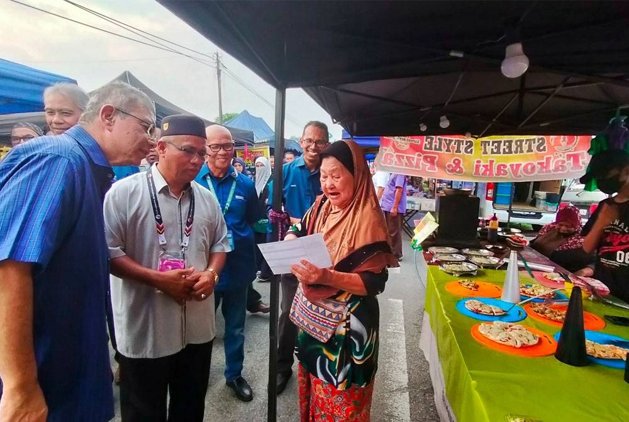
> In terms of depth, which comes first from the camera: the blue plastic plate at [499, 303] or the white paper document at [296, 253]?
The white paper document is closest.
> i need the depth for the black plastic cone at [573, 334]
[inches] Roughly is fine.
47 in from the camera.
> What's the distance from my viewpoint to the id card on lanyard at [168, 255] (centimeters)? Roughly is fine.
It's about 138 cm away.
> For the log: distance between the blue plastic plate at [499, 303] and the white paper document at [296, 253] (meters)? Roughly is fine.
0.99 m
